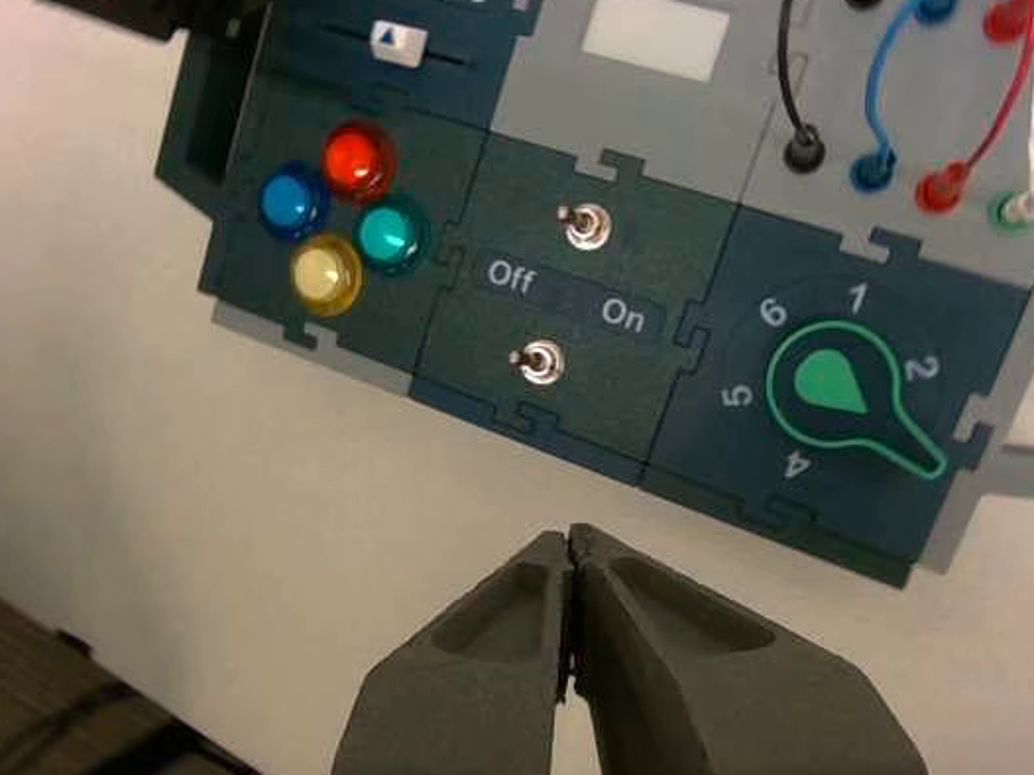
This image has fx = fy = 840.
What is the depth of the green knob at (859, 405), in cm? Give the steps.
Real size ≈ 3.8 cm
Edge pixels: (848, 447), (880, 335)
Apparent size = √((880 − 848)² + (447 − 335)²) = 116 px
Depth = focal length × real size ÷ apparent size = 840 × 3.8 ÷ 116 = 27.5 cm
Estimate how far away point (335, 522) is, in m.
0.434
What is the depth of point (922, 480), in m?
0.288
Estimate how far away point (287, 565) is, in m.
0.447
